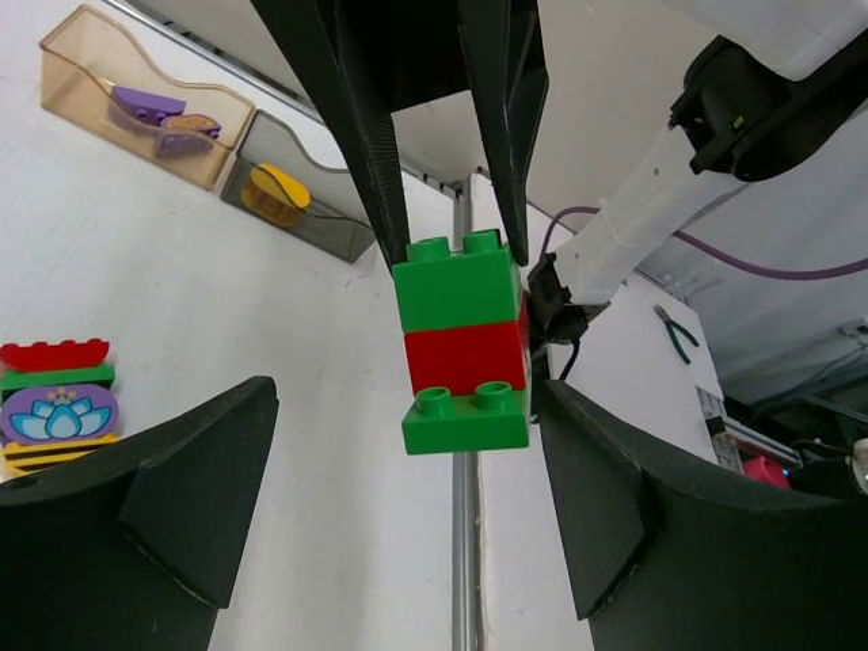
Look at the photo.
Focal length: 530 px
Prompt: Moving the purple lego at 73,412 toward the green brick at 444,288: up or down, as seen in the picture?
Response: up

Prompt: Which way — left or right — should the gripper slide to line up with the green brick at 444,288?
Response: right

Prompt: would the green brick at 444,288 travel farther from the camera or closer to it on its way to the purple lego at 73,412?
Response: farther

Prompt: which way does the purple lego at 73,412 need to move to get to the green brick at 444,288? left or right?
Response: right

